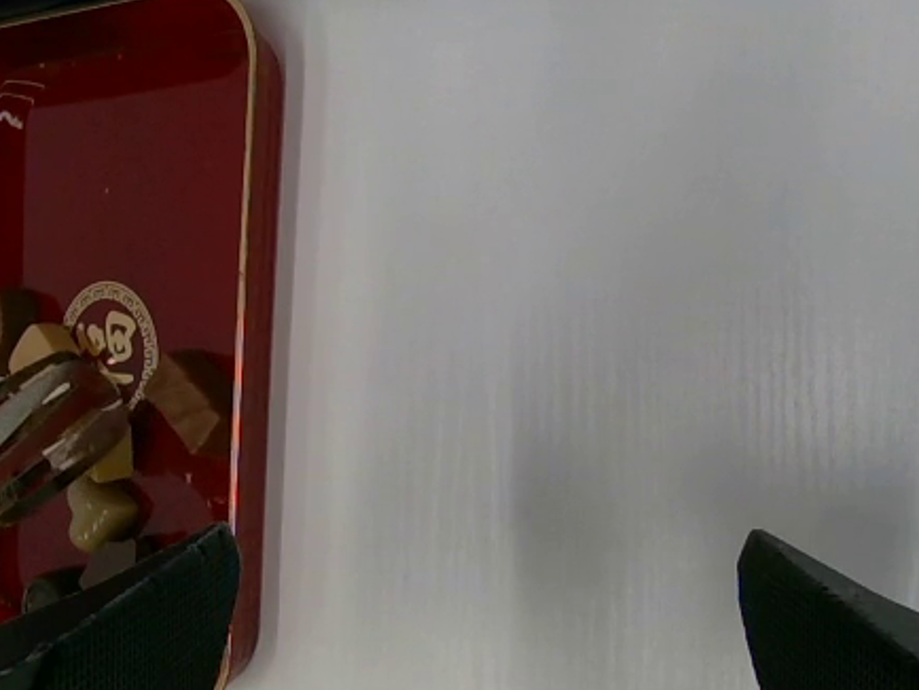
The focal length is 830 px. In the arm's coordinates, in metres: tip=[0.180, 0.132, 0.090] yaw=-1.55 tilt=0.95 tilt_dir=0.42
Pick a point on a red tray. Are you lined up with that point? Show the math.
Red tray: at (109, 134)
Spot straight below the gripper: (633, 510)
Gap right in the picture ≈ -0.198 m
Gap up in the picture ≈ 0.127 m
Picture right, in the arm's axes = (cos(yaw), sin(yaw)) = (cos(-1.55), sin(-1.55)) = (0.021, -1.000)
Picture up, in the arm's axes = (-sin(yaw), cos(yaw)) = (1.000, 0.021)
Move = gap right · picture right + gap up · picture up = -0.198 · (0.021, -1.000) + 0.127 · (1.000, 0.021) = (0.123, 0.201) m
Target = tip + move = (0.180, 0.132) + (0.123, 0.201) = (0.303, 0.333) m
Distance to move = √(0.123² + 0.201²) = 0.236 m
Lined up (within 0.02 m)? 0.236 ≥ 0.02, so no
